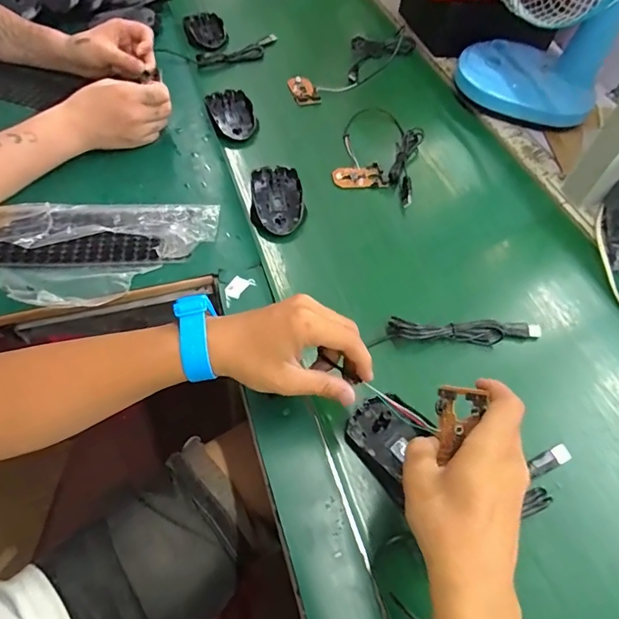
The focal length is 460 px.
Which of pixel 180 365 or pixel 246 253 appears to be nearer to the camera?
pixel 180 365

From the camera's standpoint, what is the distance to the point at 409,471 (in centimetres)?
30.0

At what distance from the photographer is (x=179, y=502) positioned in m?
0.46

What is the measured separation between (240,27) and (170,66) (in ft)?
1.43

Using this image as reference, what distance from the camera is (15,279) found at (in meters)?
0.45

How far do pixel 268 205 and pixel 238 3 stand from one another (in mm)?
734

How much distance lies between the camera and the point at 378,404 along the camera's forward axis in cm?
41.9

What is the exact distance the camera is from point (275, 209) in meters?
0.56

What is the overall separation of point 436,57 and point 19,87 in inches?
26.64

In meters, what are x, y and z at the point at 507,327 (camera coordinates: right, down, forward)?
(0.202, 0.018, 0.472)

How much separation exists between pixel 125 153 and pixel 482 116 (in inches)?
20.62

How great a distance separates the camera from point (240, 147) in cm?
63.3

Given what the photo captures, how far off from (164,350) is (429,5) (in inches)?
29.39

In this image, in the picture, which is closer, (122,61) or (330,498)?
(330,498)

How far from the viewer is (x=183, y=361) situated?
350mm

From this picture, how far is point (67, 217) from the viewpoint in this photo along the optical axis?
0.51 metres

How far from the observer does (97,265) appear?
18.79 inches

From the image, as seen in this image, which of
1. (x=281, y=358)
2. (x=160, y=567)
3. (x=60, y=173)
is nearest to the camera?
(x=281, y=358)

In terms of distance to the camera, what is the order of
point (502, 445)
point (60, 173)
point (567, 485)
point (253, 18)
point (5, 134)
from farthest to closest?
point (253, 18) → point (60, 173) → point (5, 134) → point (567, 485) → point (502, 445)

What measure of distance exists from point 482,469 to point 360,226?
0.47m

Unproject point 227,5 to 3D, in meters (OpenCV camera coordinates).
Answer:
(-0.181, -0.671, 1.020)

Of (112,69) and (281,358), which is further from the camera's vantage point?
(112,69)

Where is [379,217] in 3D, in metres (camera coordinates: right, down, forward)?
(0.104, -0.138, 0.690)
